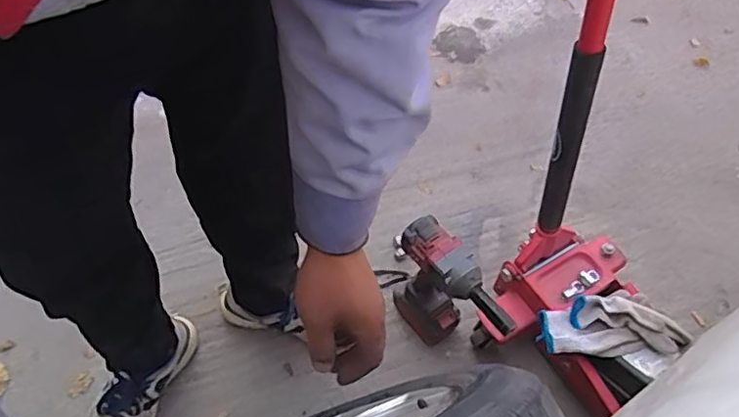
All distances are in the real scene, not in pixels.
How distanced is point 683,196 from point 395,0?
1.18m

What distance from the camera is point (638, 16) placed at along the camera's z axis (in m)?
1.71

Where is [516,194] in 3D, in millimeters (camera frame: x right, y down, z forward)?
(339, -33, 1349)

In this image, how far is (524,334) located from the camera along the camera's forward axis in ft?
3.63

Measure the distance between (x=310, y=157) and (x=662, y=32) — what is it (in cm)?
153.8

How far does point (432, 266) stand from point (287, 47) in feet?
1.88

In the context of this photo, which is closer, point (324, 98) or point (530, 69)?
point (324, 98)

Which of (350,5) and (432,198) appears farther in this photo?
(432,198)

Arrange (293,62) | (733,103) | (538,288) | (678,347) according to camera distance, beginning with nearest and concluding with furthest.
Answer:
1. (293,62)
2. (678,347)
3. (538,288)
4. (733,103)

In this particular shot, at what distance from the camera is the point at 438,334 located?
1092mm

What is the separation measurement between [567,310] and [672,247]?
419 mm

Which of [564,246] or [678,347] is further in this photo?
[564,246]

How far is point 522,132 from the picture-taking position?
145.7 cm

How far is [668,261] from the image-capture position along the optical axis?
1250 mm

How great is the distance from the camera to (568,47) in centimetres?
161.8

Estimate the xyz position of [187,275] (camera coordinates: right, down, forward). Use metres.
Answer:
(-0.372, 0.137, 1.205)

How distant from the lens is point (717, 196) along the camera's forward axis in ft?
4.27

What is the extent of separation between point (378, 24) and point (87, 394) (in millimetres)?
952

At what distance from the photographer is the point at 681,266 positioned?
4.062 feet

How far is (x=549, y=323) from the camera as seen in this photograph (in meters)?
0.98

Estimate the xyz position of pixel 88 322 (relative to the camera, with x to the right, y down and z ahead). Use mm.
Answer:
(-407, 165, 858)

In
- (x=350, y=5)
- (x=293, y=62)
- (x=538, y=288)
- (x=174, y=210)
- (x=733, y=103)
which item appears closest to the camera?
(x=350, y=5)

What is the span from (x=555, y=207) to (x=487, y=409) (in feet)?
1.84
